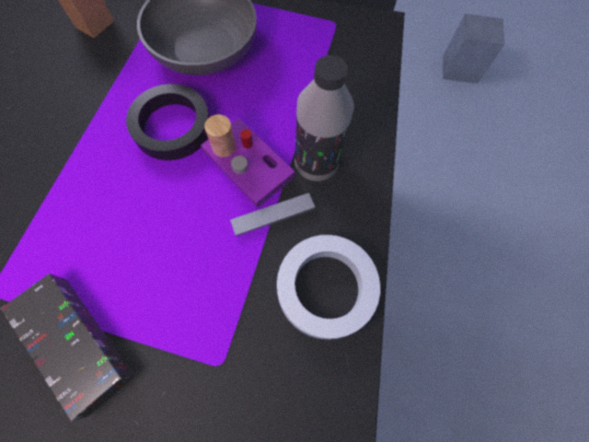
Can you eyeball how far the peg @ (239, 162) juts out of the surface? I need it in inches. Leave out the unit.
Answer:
0.4
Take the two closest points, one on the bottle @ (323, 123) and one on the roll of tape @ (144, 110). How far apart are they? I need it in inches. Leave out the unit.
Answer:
4.8
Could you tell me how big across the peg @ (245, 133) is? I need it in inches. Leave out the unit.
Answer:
0.6
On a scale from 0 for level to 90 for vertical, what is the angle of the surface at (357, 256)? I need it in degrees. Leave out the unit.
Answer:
0
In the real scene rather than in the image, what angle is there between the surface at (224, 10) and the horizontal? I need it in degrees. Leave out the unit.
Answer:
41
